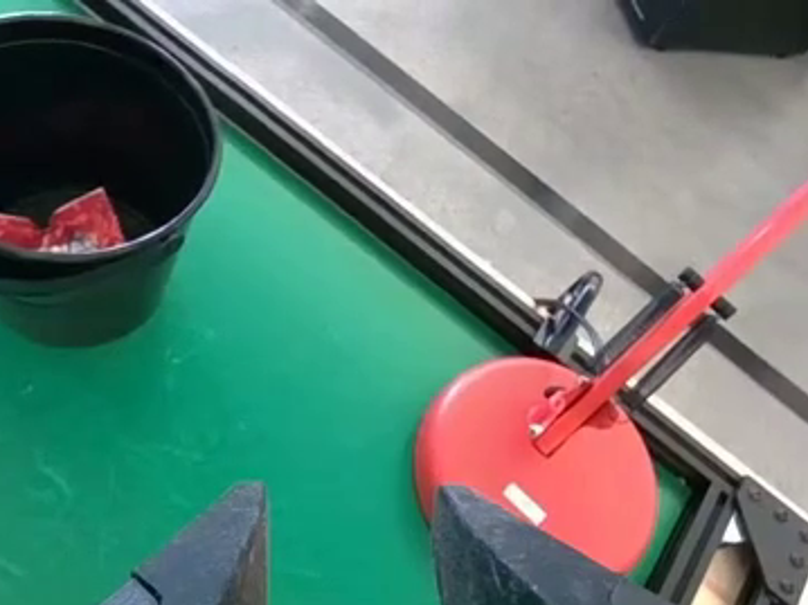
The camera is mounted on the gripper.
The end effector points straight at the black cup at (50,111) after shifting 15 centimeters left and 6 centimeters up.
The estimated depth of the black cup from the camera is 40 centimeters.
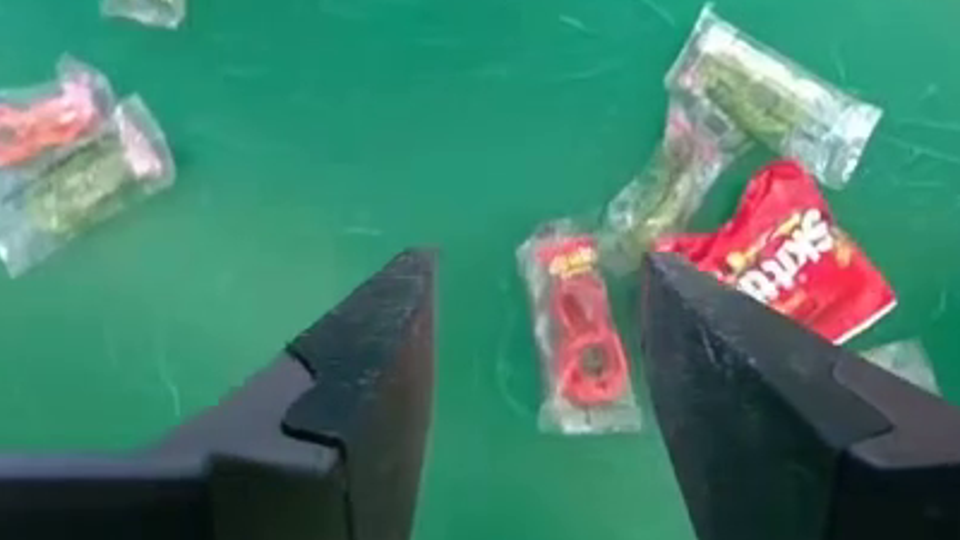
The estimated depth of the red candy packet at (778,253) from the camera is 27 centimeters.
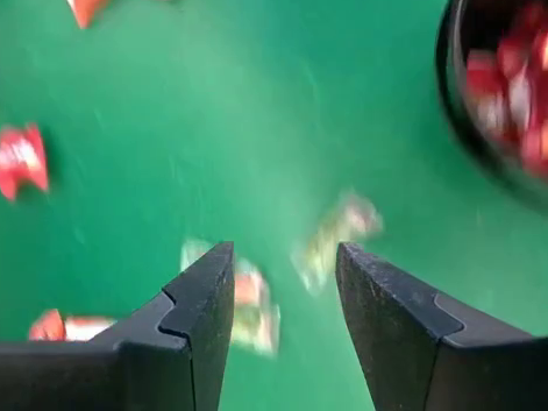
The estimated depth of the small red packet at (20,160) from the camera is 36 centimeters.
